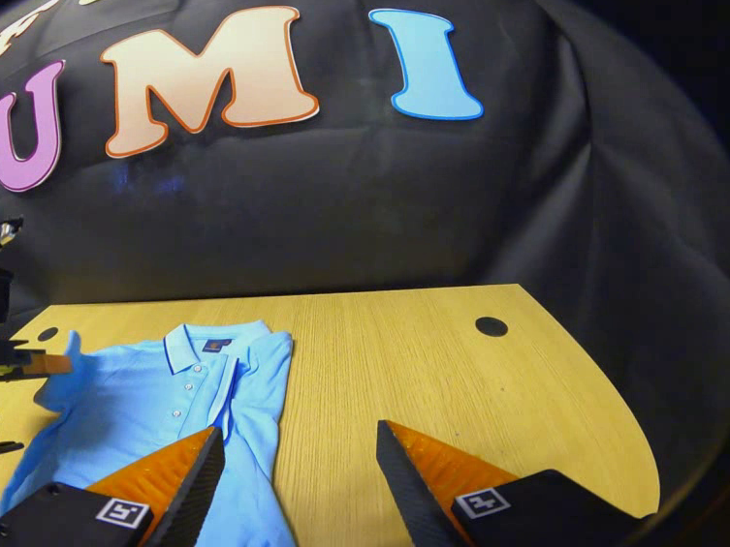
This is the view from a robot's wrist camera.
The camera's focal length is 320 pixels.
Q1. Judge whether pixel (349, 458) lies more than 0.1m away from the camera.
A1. Yes.

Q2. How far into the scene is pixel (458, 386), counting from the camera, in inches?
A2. 13.7in.

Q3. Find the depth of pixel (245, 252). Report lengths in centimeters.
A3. 50.3cm.

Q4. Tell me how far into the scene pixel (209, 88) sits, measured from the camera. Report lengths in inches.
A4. 13.9in.

